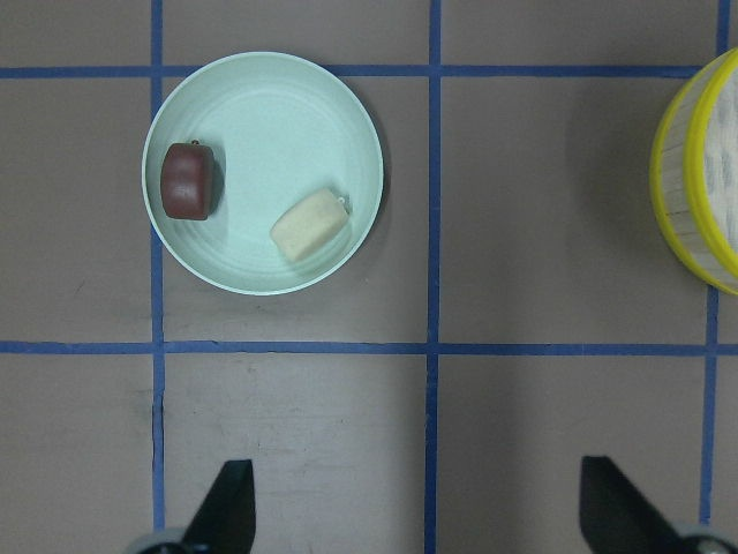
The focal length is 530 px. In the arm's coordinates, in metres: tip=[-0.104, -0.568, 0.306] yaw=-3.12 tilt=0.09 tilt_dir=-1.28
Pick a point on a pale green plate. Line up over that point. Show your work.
Pale green plate: at (288, 132)
Where the gripper would land: (394, 337)
Error right in the image ≈ -0.090 m
Error up in the image ≈ 0.178 m
Image right, in the arm's axes = (cos(yaw), sin(yaw)) = (cos(-3.12), sin(-3.12)) = (-1.000, -0.022)
Image up, in the arm's axes = (-sin(yaw), cos(yaw)) = (0.022, -1.000)
Move = error right × image right + error up × image up = -0.090 × (-1.000, -0.022) + 0.178 × (0.022, -1.000) = (0.094, -0.176) m
Goal = tip + move = (-0.104, -0.568) + (0.094, -0.176) = (-0.010, -0.744) m
Distance to move = √(0.094² + (-0.176)²) = 0.200 m
Lined up before the move (within 0.02 m)? 0.200 ≥ 0.02, so no
